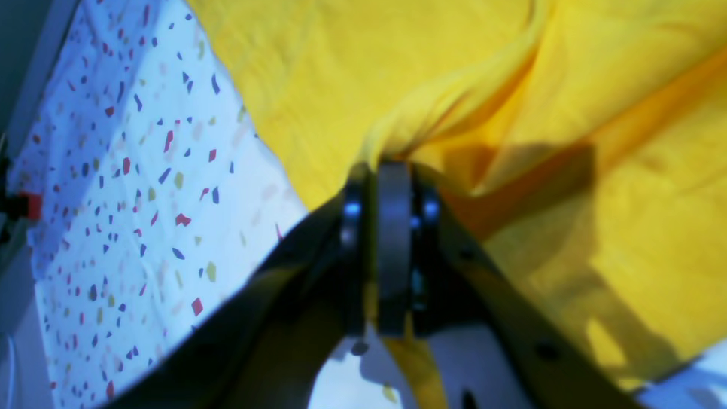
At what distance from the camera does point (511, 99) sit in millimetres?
121

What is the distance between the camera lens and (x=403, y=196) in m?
0.098

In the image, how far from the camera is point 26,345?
0.456m

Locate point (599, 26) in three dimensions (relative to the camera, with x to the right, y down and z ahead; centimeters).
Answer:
(6.4, -4.8, 10.9)

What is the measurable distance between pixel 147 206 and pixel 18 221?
0.322 metres

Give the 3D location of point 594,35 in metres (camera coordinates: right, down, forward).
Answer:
(0.063, -0.046, 0.109)

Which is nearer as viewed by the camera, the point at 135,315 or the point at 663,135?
the point at 663,135

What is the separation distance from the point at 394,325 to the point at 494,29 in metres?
0.105

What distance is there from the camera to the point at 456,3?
150 mm

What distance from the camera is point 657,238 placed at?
10.4cm

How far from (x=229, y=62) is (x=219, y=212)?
8.6 cm

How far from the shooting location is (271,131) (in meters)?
0.213

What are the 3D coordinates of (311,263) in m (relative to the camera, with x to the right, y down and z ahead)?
(-0.011, 0.012, 0.087)

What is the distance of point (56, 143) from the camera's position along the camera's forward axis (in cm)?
42.8

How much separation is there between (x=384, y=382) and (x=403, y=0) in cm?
15.1

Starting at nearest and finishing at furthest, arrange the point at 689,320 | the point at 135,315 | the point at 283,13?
1. the point at 689,320
2. the point at 283,13
3. the point at 135,315

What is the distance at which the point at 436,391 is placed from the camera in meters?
0.142

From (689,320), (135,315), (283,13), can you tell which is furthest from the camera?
(135,315)

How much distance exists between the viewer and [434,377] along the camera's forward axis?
14.2 centimetres

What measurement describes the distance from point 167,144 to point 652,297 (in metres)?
0.284

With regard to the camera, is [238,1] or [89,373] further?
[89,373]

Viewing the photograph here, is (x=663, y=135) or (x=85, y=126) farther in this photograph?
(x=85, y=126)

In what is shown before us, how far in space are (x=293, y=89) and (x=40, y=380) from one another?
1.412ft
